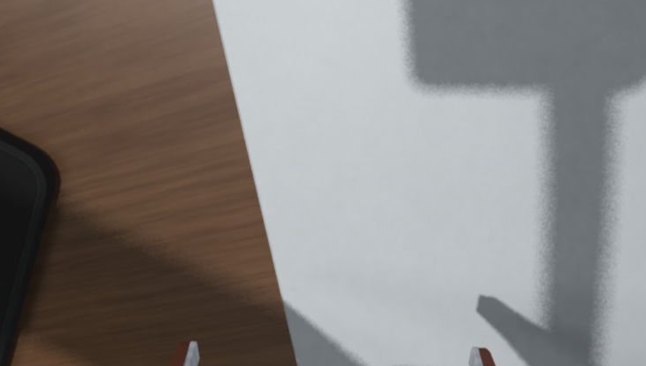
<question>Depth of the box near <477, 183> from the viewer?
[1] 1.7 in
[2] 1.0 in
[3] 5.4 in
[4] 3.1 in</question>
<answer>3</answer>
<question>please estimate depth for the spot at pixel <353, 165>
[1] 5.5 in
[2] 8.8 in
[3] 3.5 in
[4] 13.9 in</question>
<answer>1</answer>
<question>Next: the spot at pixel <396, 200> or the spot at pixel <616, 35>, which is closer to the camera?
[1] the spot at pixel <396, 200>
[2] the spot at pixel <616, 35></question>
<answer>2</answer>
